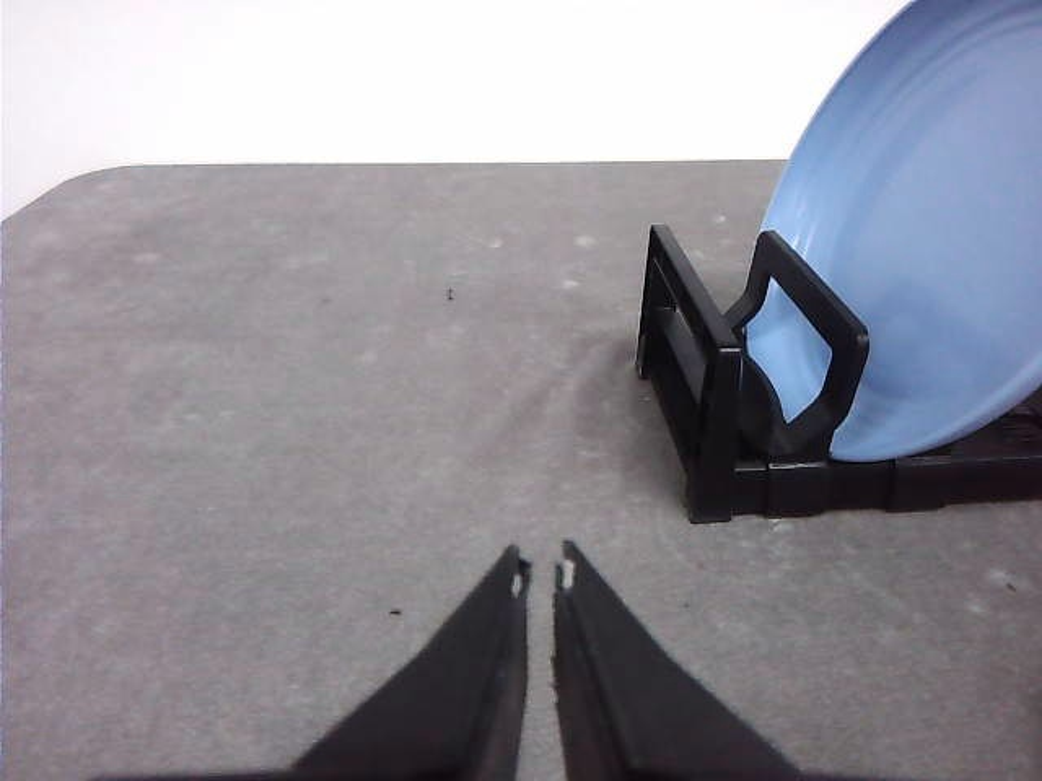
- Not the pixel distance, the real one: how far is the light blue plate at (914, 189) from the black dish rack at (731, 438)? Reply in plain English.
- 14.4 centimetres or so.
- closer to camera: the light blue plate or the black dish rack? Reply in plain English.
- The black dish rack is nearer the lens.
